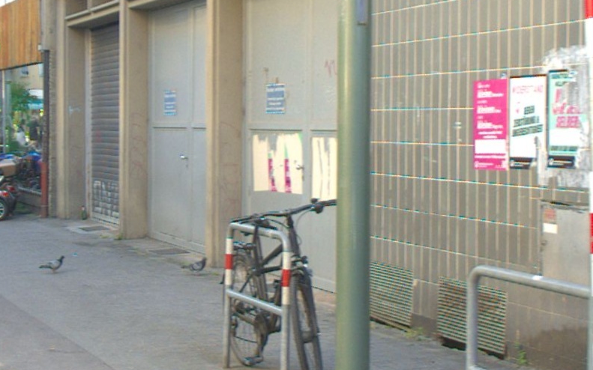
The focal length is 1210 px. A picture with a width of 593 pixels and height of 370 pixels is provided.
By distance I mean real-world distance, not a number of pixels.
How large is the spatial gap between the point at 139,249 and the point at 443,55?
24.1 ft

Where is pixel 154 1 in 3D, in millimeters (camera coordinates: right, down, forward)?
(-1854, -2291, 15723)

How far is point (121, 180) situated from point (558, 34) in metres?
11.9

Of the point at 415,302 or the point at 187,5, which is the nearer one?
the point at 415,302

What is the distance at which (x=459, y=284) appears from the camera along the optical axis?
9004 mm

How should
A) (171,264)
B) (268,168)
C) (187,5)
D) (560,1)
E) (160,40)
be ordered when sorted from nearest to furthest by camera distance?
(560,1) < (268,168) < (171,264) < (187,5) < (160,40)

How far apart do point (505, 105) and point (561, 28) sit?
771 mm

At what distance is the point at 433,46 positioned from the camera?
30.2 feet

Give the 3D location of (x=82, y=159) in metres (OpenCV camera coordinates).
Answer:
(-3.60, -0.40, 20.17)

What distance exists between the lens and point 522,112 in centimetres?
822

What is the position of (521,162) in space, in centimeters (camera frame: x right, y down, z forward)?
(149, -14, 823)

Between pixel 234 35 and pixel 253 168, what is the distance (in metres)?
1.44

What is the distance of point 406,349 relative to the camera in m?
8.88

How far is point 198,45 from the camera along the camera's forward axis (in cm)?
1533

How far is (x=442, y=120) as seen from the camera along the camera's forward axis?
9.14 meters

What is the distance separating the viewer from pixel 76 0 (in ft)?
65.3

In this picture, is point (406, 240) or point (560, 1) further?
point (406, 240)

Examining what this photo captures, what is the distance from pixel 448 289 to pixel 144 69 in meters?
8.74

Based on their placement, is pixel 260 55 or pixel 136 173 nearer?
pixel 260 55

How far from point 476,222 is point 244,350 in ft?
6.26

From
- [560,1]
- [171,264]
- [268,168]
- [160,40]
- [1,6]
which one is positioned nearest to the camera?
[560,1]

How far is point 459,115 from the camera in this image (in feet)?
29.2

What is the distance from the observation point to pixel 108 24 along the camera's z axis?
19.1 metres
